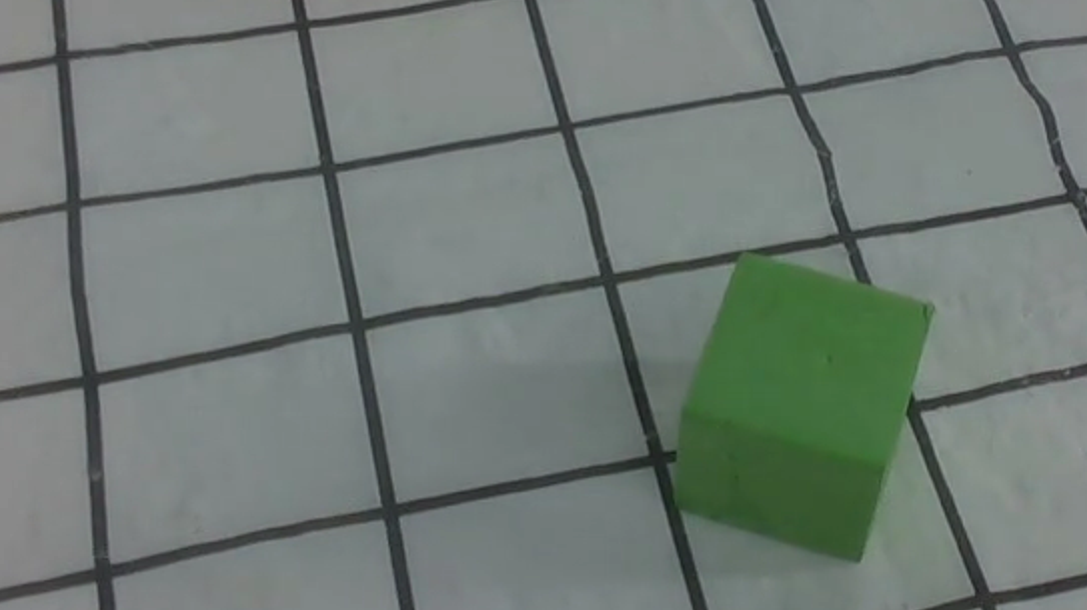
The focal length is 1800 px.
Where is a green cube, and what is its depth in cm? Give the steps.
Pixel: (799, 393)
Endpoints: (760, 532), (834, 279)
Apparent span = sqrt((834 - 760)^2 + (532 - 279)^2) = 264 px
Actual span ≈ 4.5 cm
Distance = focal length * actual span / apparent span = 1800 * 4.5 / 264 = 30.7 cm
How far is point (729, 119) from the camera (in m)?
0.365
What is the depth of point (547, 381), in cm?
32.8
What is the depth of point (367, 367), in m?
0.328
